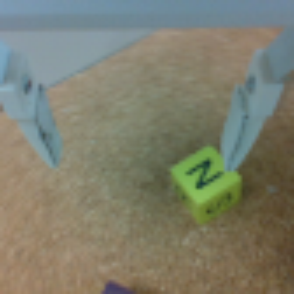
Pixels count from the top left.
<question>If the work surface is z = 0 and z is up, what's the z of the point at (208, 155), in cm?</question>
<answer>3.5</answer>
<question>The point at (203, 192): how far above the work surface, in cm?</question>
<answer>3.5</answer>
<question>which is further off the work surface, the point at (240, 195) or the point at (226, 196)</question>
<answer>point at (226, 196)</answer>
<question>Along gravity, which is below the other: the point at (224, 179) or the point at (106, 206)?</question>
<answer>point at (106, 206)</answer>
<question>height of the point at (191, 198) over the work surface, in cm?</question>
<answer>3.2</answer>
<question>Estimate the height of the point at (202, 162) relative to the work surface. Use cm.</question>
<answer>3.5</answer>
